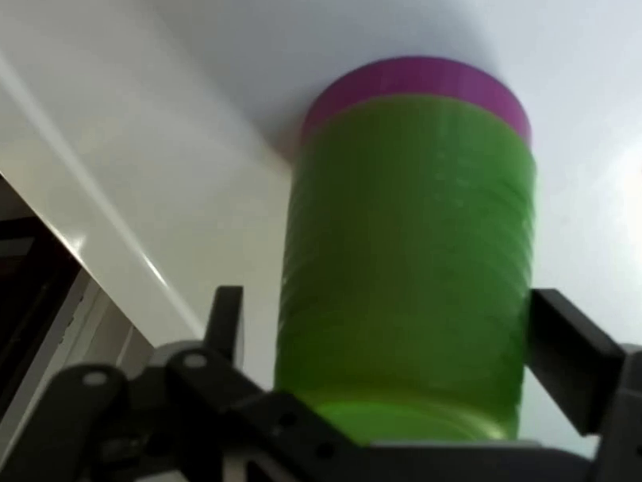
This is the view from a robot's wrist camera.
Q: Is the separation between the point at (x=641, y=244) and the camera under 100 millimeters?
A: no
Q: Quick one: depth of the point at (x=313, y=437), in mm? Reply in plain English.
A: In camera coordinates, the point at (x=313, y=437) has a depth of 87 millimeters.
Q: Which is the more faraway one, the point at (x=524, y=478) or the point at (x=518, y=281)? Reply in plain English.
A: Seen from the camera, of the point at (x=524, y=478) and the point at (x=518, y=281) the further one is the point at (x=518, y=281).
Q: Now find how far the point at (x=320, y=311) is from the point at (x=524, y=478). Report lengths in mm. Reply in plain English.
A: The real-world distance between the point at (x=524, y=478) and the point at (x=320, y=311) is approximately 60 millimeters.
Q: In this photo, does the point at (x=56, y=385) lie less than 70 millimeters from the point the shot was taken from?
A: no
Q: How far does the camera sit from the point at (x=314, y=312), in mm? Reply in plain English.
A: The point at (x=314, y=312) has a depth from the camera of 139 millimeters.
Q: What's the distance between the point at (x=313, y=437) and the point at (x=314, y=312), in mm? Reply in plain English.
A: The distance of the point at (x=313, y=437) from the point at (x=314, y=312) is about 53 millimeters.
